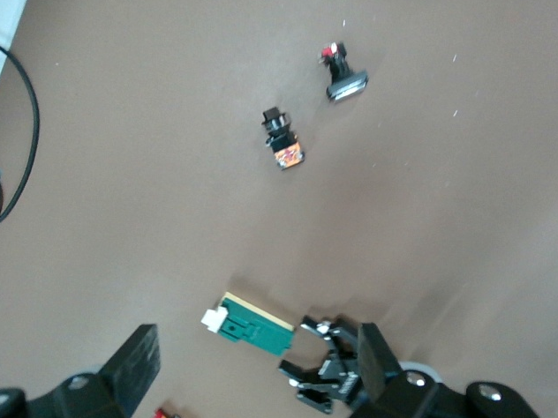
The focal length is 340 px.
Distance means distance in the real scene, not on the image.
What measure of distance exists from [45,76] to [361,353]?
52.0cm

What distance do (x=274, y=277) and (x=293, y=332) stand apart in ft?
0.33

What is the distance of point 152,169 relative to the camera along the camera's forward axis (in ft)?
1.57

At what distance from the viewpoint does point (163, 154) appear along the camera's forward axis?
1.545 ft

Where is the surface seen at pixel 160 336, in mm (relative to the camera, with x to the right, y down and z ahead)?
(-191, 206, 549)

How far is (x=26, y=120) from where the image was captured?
469 millimetres

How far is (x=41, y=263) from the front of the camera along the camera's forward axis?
526 millimetres

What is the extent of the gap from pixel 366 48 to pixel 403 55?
46mm

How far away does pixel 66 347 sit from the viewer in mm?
565

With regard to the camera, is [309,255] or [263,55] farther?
[309,255]

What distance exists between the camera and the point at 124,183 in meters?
0.48

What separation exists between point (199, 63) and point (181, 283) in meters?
0.32

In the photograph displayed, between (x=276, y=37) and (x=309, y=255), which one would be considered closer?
(x=276, y=37)

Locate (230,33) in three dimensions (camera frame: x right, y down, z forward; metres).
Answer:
(-0.060, -0.219, 0.426)

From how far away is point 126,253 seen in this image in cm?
51.3

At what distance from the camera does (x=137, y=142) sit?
46.9 centimetres

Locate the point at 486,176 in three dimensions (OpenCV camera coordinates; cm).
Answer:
(27.9, -4.3, 45.5)

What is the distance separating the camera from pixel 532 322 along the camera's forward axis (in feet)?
1.67

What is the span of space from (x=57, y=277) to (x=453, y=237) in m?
0.60

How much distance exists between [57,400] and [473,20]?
20.26 inches

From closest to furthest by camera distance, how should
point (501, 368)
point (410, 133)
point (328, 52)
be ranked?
1. point (328, 52)
2. point (410, 133)
3. point (501, 368)

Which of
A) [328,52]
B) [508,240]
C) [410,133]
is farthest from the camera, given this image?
[508,240]

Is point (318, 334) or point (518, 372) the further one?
point (518, 372)
